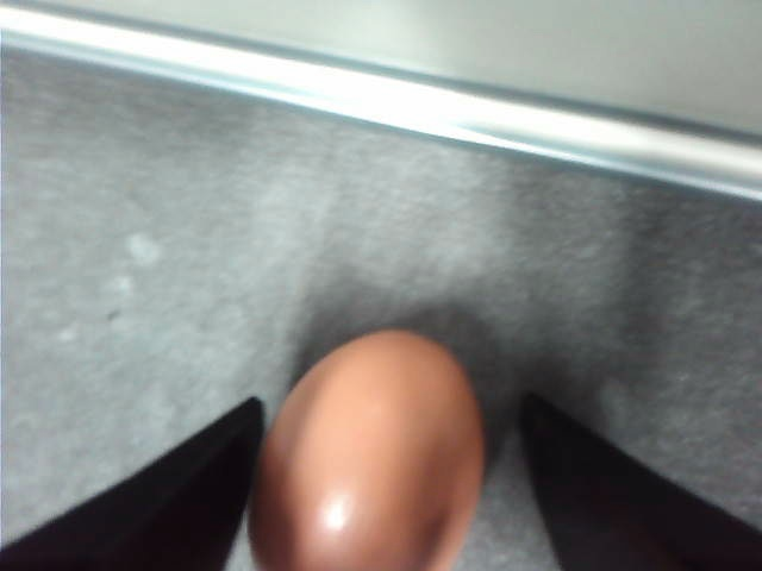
The distance separating the egg seen at column 372, row 466 from the fingertips is 3 cm.
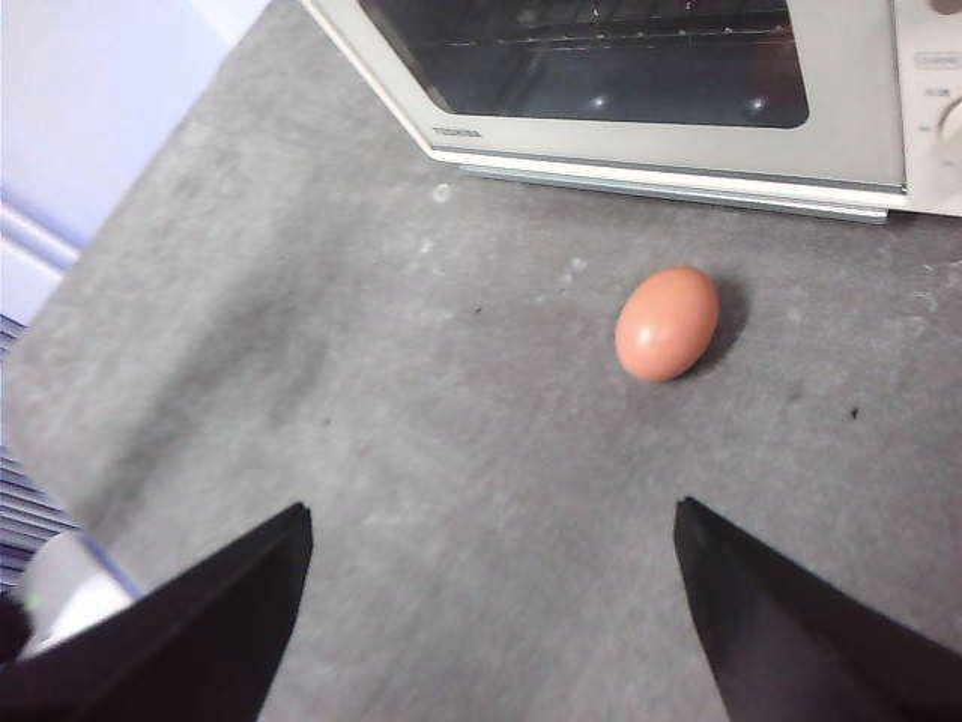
The distance separating the egg seen at column 669, row 316 from the fingertips is 21 cm.
